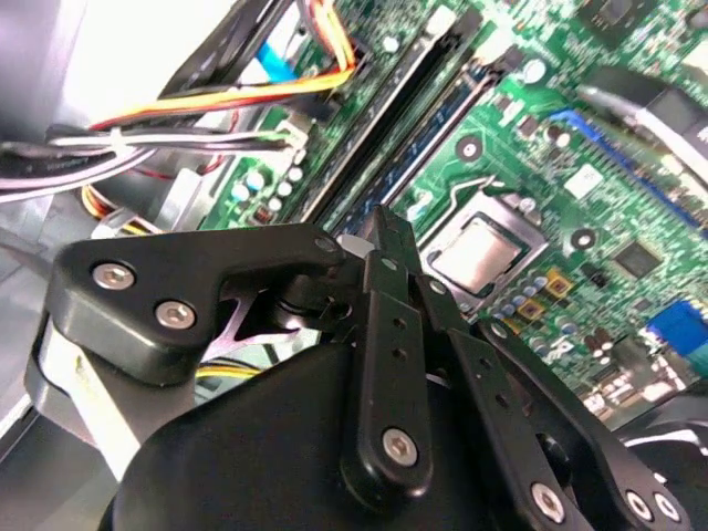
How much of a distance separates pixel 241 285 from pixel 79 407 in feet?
0.12

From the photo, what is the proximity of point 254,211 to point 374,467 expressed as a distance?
0.533ft

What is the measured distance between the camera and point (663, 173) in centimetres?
13.5

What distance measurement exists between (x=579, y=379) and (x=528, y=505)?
8.96 inches

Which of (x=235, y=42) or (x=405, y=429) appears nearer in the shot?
(x=405, y=429)

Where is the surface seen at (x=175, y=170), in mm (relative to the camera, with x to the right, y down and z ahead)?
(-89, -46, 220)

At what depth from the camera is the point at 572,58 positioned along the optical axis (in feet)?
0.56

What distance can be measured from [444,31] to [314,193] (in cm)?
7.8

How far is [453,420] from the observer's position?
0.09 m

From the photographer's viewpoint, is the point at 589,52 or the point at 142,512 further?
the point at 589,52

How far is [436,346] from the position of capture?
4.17 inches

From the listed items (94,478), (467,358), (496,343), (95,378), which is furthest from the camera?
(94,478)

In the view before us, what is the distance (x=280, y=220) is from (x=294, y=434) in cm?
15.0

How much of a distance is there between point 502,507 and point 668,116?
11.0cm

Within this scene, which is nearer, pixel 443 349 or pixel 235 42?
pixel 443 349

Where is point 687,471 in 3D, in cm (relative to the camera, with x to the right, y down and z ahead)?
(13.9, 8.7, 18.0)

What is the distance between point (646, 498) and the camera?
8.4 centimetres

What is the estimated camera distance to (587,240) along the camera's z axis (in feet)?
0.69

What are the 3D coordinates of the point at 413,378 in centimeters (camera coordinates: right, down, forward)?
(1.1, 2.2, 8.1)

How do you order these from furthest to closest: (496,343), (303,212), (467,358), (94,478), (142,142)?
(94,478) > (303,212) > (142,142) > (496,343) > (467,358)

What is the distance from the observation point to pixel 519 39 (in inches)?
6.63

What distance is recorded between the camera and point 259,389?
72mm

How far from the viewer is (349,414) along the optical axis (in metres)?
0.07
